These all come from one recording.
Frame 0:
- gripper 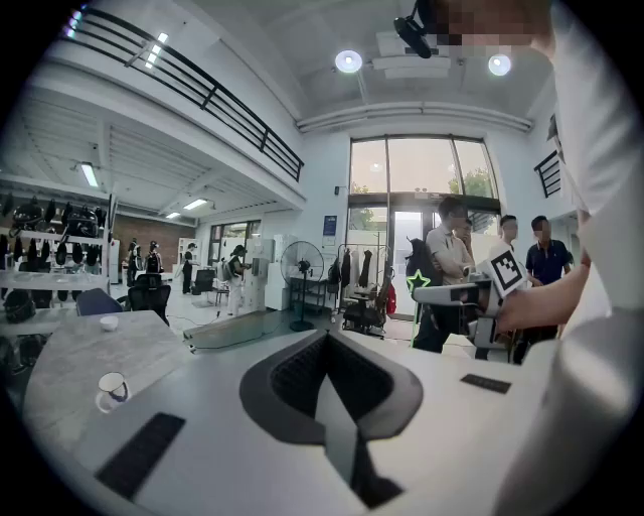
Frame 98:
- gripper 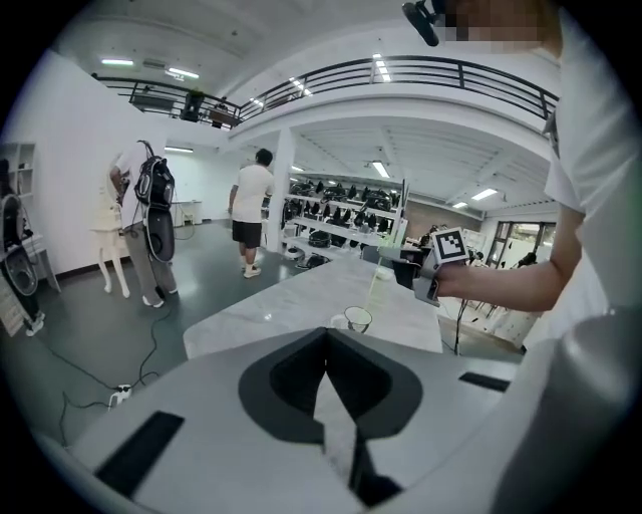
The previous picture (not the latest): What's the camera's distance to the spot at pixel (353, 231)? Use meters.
Approximately 3.42m.
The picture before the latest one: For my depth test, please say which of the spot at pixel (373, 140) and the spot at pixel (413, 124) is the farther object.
The spot at pixel (373, 140) is further.
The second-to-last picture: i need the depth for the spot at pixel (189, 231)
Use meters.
Depth: 4.59m.
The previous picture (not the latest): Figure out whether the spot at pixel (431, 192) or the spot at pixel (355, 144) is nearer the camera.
The spot at pixel (431, 192), by the look of it.
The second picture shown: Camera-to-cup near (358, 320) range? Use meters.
0.36m or so.
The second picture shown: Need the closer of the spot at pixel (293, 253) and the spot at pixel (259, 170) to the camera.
Closer: the spot at pixel (259, 170)
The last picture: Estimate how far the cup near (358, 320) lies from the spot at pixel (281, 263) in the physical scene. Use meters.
Roughly 2.35m in a straight line.
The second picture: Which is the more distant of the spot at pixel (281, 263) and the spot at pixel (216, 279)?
The spot at pixel (281, 263).
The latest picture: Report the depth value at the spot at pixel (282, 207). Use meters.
Maybe 2.58m.
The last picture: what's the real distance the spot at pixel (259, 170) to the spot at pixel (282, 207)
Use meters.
Estimated: 1.01m.
